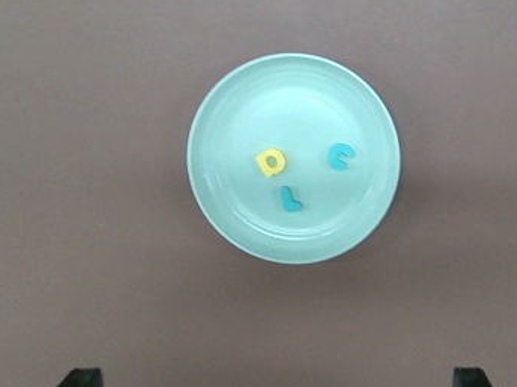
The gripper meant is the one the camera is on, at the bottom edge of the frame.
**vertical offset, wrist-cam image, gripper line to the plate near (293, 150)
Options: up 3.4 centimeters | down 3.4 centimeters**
up 3.4 centimeters

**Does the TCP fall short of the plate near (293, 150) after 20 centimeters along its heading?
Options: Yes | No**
Yes

